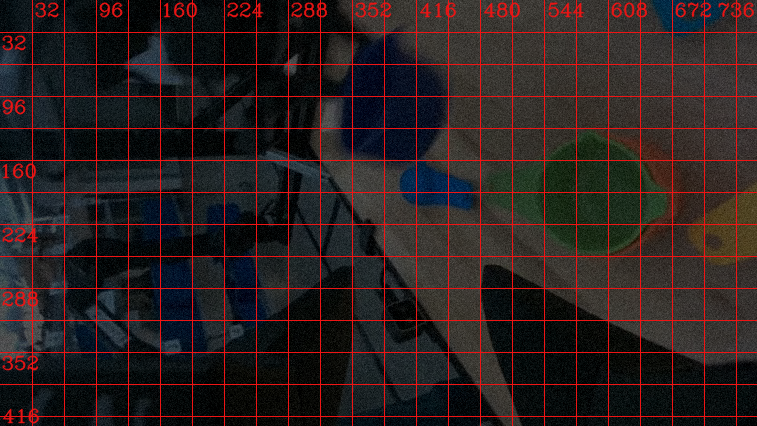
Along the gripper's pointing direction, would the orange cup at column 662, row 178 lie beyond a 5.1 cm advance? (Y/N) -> Y.
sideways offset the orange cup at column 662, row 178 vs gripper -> 15.7 cm to the right.
